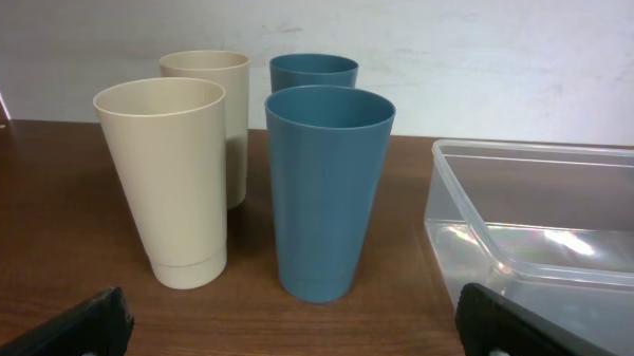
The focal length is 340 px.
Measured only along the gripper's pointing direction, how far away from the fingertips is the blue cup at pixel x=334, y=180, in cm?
12.9 centimeters

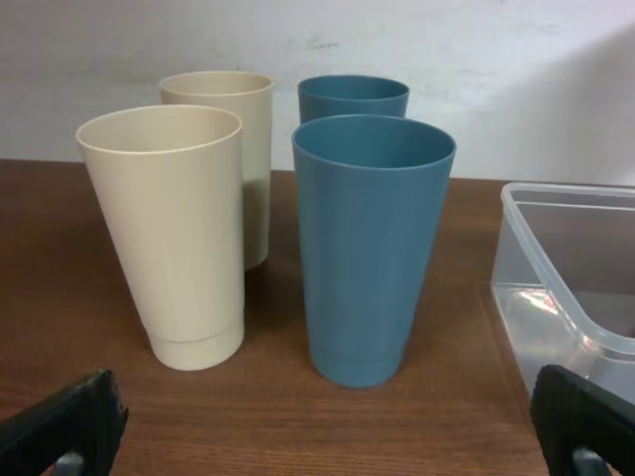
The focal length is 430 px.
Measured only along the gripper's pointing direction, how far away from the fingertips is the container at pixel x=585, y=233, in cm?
25.9 centimeters

